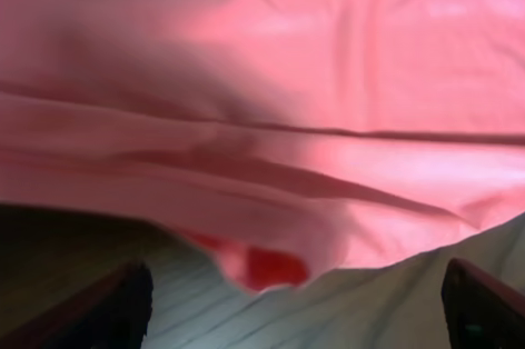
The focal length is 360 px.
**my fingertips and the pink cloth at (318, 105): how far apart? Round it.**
11 centimetres from the fingertips.

